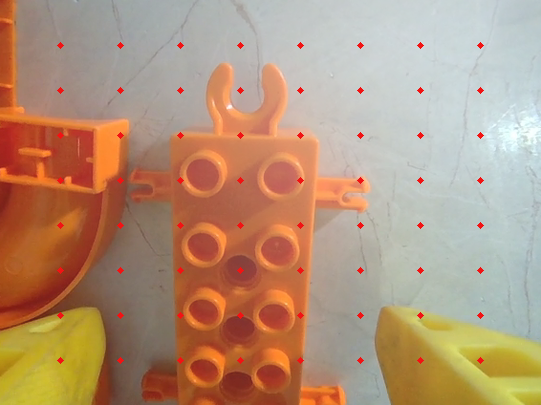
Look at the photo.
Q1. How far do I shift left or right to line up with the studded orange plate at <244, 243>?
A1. Right: 0.1 centimeters

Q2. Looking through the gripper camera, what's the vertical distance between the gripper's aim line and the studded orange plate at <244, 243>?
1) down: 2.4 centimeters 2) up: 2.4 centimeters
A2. 2

